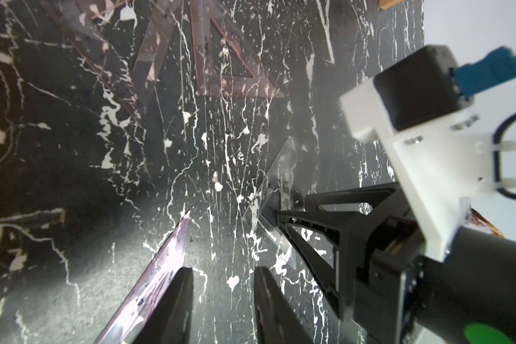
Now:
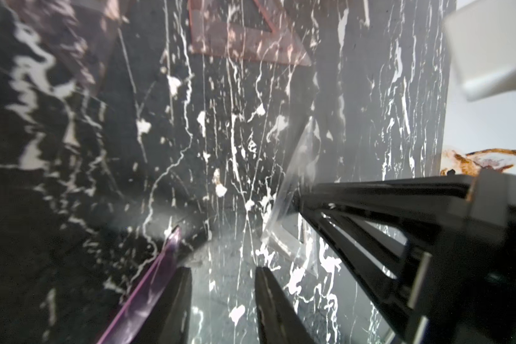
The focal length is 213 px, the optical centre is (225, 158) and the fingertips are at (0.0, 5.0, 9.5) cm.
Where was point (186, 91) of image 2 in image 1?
[194, 120]
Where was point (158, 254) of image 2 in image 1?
[176, 228]
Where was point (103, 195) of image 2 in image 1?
[143, 185]
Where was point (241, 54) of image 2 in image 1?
[230, 93]
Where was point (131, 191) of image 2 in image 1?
[160, 184]
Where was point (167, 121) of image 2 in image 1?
[182, 139]
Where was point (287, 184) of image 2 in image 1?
[269, 185]
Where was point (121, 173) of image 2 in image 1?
[154, 172]
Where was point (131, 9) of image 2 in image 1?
[161, 73]
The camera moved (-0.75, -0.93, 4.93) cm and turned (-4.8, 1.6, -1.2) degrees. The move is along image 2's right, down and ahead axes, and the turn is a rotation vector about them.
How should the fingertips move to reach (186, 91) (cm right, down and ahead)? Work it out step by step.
Same point in image 1: (194, 120)
Lens distortion: small
Corrected for the turn = (194, 120) rotated by (4.8, -1.6, 1.2) degrees = (188, 100)
Disparity in y = 100 - 91 = 9 px, too small to triangulate
Depth ≈ 9.6 cm
Right of the camera ≈ -1.8 cm
Down from the camera ≈ -2.8 cm
From the fingertips = (right, down, depth) - fingertips = (-1.8, -2.8, 9.6) - (0.0, 5.0, 9.5) = (-1.8, -7.8, 0.1) cm
Between the fingers? no
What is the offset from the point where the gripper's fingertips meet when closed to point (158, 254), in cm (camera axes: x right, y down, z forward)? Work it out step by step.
Same point in image 1: (176, 228)
Lens distortion: small
Corrected for the turn = (176, 228) rotated by (4.8, -1.6, 1.2) degrees = (170, 208)
Disparity in y = 208 - 254 = -46 px
Pixels from centre = 208 - 158 = 50 px
Depth = (focal length × move down - pixels from centre × move ahead) / disparity = (213 × (-0.93) - 50 × 4.93) / (-46) = (-198.09 - 246.5) / (-46) = -444.59 / (-46) = 9.7 cm
Right of the camera ≈ -3.0 cm
Down from the camera ≈ 4.1 cm
From the fingertips = (right, down, depth) - fingertips = (-3.0, 4.1, 9.7) - (0.0, 5.0, 9.5) = (-3.0, -0.9, 0.2) cm
Between the fingers? maybe
